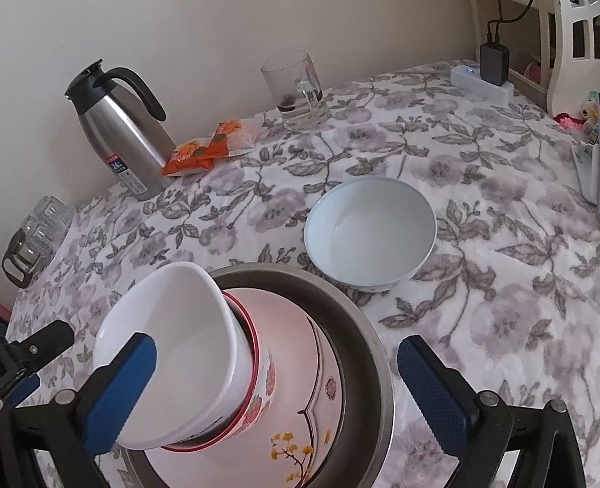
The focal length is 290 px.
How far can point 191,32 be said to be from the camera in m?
0.41

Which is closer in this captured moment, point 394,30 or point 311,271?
point 311,271

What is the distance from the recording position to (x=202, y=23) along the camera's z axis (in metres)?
0.40

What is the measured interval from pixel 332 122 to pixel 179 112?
12.89 inches

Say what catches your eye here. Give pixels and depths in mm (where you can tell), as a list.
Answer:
- steel bowl (372, 342): 172 mm
- red-rimmed bowl (259, 384): 150 mm
- plain white bowl (179, 332)
- power strip (481, 82): 356 mm
- steel thermos jug (118, 130): 390 mm
- separate white bowl (370, 229): 270 mm

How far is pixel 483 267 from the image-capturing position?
230mm

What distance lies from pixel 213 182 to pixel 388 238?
28.0 centimetres

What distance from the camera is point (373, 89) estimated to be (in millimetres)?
467

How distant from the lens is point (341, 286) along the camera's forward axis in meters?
0.27

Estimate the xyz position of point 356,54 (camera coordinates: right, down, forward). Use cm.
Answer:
(12.2, -38.1, 48.7)

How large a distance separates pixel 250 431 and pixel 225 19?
60.8 cm

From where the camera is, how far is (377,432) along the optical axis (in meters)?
0.14

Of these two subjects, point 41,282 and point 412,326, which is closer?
point 412,326

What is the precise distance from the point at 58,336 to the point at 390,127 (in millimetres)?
434

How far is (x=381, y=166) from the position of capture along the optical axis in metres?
0.34

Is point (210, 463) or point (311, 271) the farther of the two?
point (311, 271)

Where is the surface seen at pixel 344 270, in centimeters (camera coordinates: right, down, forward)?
(4.0, 2.3, 25.8)

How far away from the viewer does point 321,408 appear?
0.571ft
